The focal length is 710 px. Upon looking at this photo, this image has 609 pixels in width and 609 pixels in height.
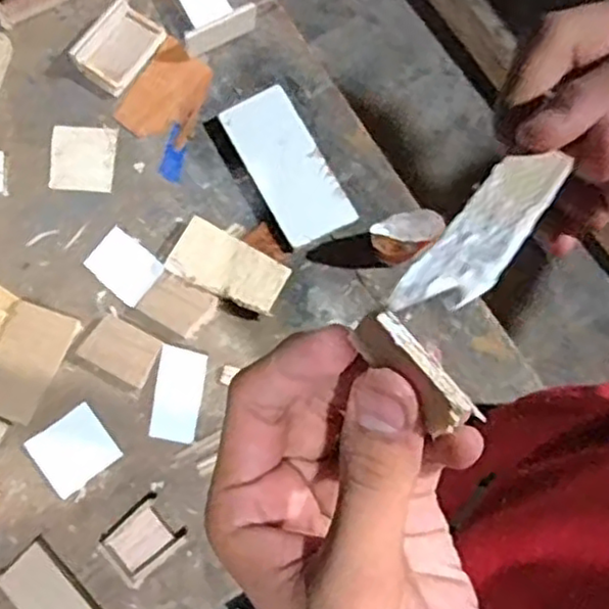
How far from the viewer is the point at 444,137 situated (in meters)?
1.655

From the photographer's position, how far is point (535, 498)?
396mm

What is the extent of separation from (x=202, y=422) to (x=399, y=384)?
537 mm

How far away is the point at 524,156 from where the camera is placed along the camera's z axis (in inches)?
8.63

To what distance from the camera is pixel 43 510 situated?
26.08 inches

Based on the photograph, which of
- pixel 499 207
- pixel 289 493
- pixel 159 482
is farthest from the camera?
pixel 159 482

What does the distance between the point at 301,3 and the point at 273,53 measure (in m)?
1.091

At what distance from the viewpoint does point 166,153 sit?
74.0 centimetres

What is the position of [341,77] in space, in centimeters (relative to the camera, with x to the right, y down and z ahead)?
(8.1, -51.4, 162.1)

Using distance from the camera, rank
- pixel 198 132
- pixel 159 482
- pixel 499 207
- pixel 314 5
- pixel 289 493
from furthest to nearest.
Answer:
pixel 314 5
pixel 198 132
pixel 159 482
pixel 289 493
pixel 499 207

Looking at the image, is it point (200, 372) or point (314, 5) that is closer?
point (200, 372)

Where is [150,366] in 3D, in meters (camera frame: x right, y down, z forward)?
(-0.150, 0.060, 0.679)

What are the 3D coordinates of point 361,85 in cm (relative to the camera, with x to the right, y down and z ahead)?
(12.5, -49.7, 163.0)

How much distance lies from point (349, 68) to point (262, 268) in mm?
1059

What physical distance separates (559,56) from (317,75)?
55.1 cm

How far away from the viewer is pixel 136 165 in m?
0.734

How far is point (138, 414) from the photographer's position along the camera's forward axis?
0.687m

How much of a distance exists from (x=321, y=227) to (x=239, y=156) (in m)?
0.113

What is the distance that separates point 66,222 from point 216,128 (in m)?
0.185

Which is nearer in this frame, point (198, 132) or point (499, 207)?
point (499, 207)

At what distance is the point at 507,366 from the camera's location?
0.717 m

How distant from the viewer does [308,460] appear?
238 mm

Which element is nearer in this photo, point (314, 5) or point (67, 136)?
point (67, 136)
